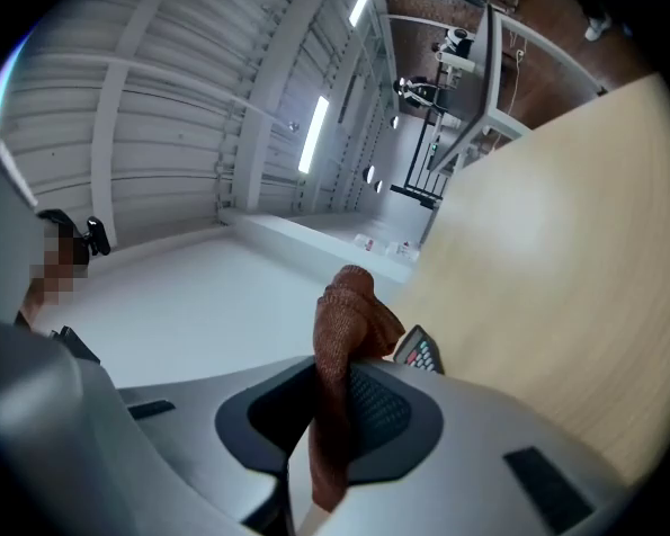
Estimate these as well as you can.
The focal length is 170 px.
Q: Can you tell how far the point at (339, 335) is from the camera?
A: about 9.3 cm
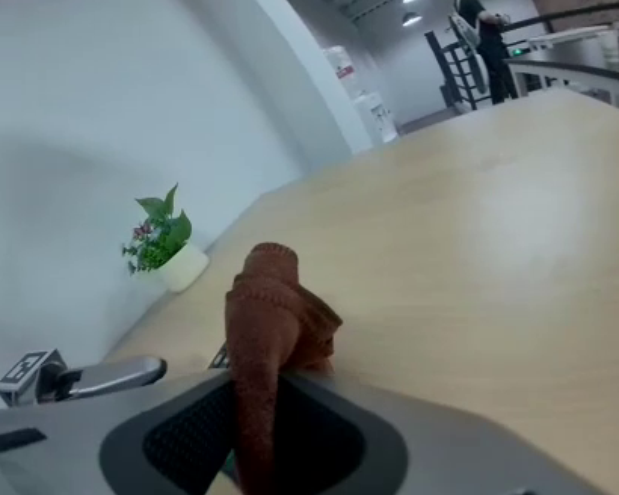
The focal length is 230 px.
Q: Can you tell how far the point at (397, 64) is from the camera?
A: about 425.9 cm
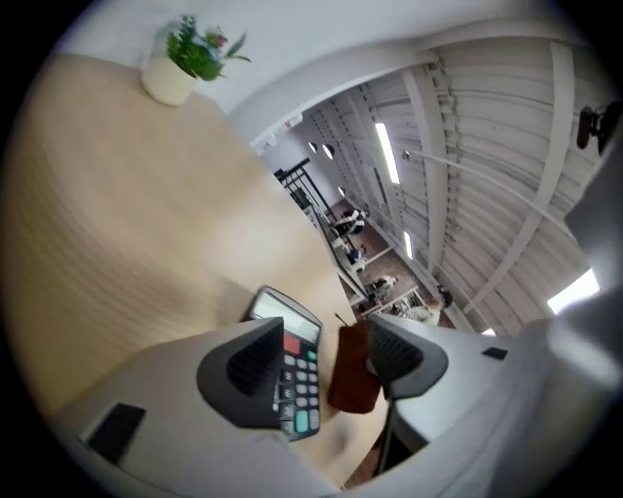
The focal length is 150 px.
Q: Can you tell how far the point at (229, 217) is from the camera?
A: about 23.0 cm
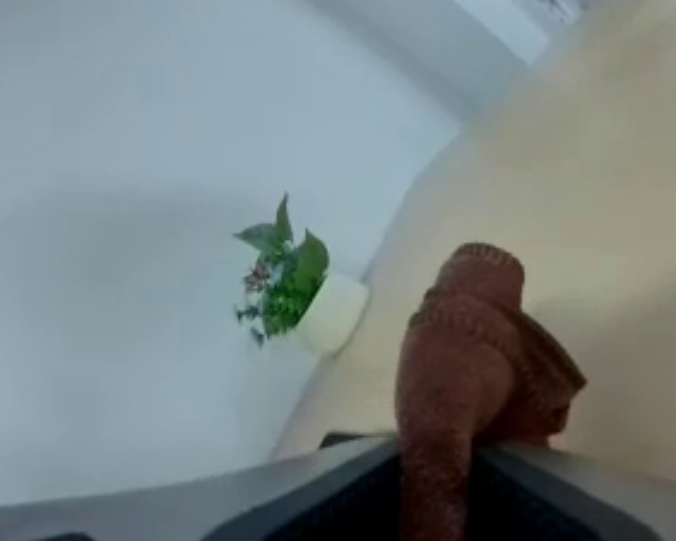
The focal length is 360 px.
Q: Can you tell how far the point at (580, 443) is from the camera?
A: about 12.0 cm
